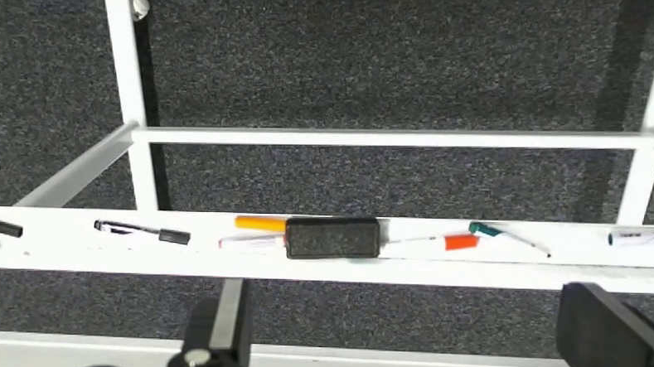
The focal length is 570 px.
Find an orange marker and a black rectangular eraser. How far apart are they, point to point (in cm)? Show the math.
Orange marker: at (259, 224), depth ~ 78.7 cm
Black rectangular eraser: at (332, 238), depth ~ 76.6 cm
Gap across the image ~ 10.1 cm
Depth gap = 78.7 - 76.6 = 2.1 cm
Straight-line distance = sqrt(gap across the image**2 + depth gap**2) = sqrt(10.1**2 + 2.1**2) = 10.3 cm
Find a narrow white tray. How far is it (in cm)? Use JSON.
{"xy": [59, 238], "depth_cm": 83.3}
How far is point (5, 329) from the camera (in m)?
1.955
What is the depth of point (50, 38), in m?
1.490
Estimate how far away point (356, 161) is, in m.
1.557
